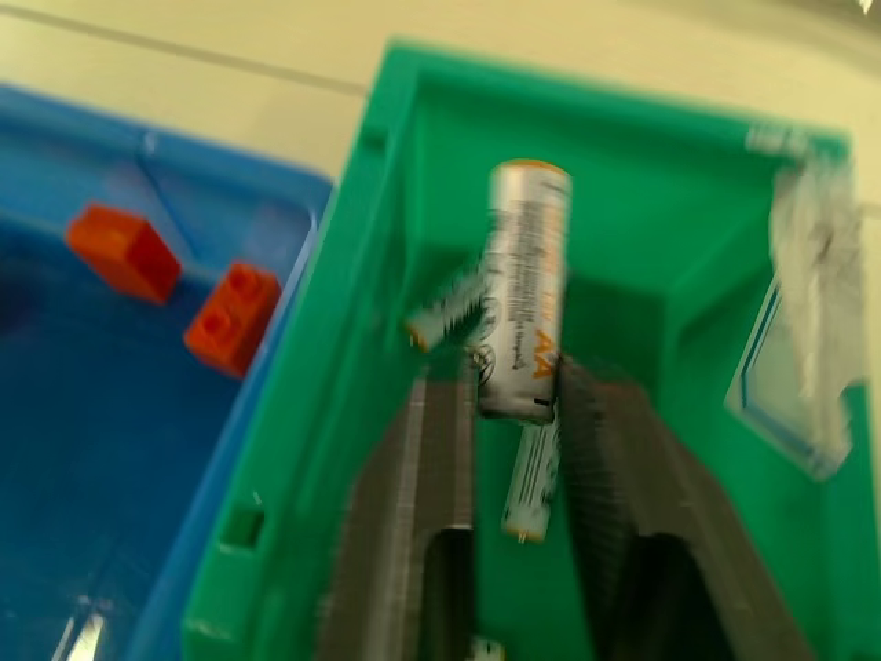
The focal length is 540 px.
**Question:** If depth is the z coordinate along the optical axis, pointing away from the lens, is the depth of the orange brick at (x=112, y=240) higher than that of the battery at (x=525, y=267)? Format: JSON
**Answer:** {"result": "yes"}

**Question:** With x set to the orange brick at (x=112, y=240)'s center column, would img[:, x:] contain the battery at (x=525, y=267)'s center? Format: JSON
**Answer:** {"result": "yes"}

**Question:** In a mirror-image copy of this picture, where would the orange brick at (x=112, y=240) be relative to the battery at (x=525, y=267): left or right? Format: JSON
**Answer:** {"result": "right"}

